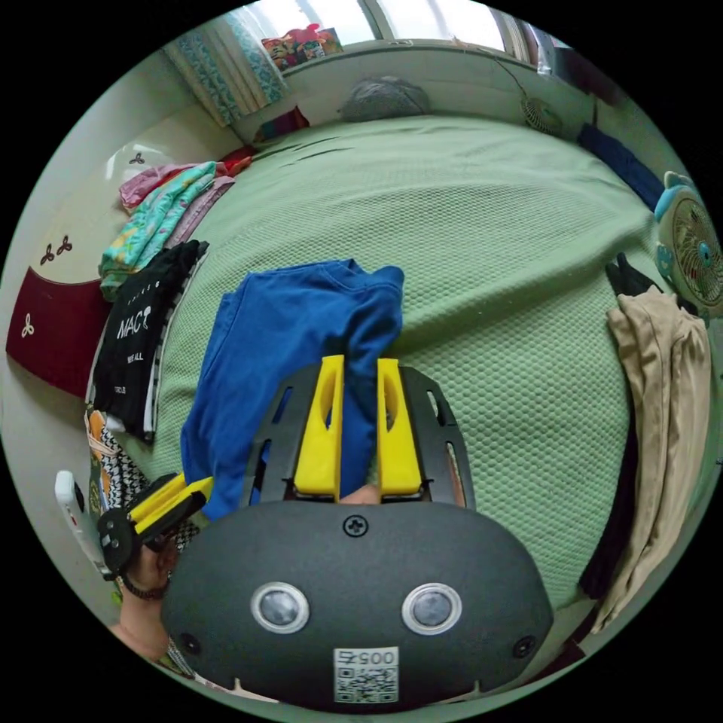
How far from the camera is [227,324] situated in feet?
0.686

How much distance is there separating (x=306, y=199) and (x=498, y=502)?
470 mm

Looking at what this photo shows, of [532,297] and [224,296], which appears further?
[224,296]

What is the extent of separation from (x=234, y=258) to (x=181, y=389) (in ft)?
0.699

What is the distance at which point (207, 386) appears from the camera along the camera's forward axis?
19.0 centimetres

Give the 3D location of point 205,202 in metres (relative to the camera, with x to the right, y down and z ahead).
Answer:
(-0.538, -0.546, 0.459)

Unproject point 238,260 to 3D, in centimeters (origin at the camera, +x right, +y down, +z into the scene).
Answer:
(-19.3, -16.0, 26.6)

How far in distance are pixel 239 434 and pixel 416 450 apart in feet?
0.556

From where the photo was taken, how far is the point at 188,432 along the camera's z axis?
18.3 centimetres

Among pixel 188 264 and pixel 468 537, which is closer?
pixel 468 537

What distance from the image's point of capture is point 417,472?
6.4 centimetres

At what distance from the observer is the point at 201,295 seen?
10.41 inches

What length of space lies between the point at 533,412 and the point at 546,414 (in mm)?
12

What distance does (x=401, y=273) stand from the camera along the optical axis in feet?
0.612

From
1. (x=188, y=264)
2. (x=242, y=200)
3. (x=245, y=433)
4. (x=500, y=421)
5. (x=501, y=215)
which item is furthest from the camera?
(x=242, y=200)

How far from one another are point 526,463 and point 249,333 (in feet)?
0.904

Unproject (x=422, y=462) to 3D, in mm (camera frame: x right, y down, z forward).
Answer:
(20, 34, 67)

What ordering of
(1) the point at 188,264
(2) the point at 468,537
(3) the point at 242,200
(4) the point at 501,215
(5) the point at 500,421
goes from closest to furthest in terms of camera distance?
(2) the point at 468,537, (5) the point at 500,421, (4) the point at 501,215, (1) the point at 188,264, (3) the point at 242,200

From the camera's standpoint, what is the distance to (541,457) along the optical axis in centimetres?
11.9

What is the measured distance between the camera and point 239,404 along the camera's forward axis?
0.179m

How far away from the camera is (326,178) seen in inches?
12.16

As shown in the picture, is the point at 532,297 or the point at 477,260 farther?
the point at 477,260

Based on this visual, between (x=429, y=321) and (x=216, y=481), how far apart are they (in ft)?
0.857
